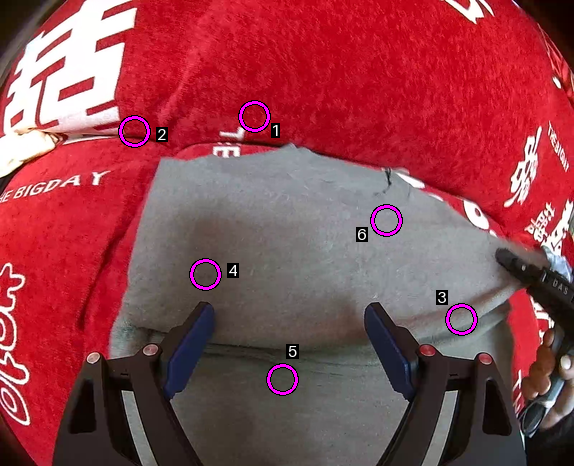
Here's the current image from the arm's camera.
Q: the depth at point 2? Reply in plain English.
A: Roughly 226 mm from the viewpoint.
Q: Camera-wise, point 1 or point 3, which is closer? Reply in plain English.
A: Point 3 is closer to the camera.
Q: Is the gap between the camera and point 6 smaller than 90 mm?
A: No.
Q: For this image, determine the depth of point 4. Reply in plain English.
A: Point 4 sits about 134 mm away.
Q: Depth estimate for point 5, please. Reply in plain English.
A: 116 mm.
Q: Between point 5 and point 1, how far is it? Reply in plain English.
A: Best guess: 255 mm.
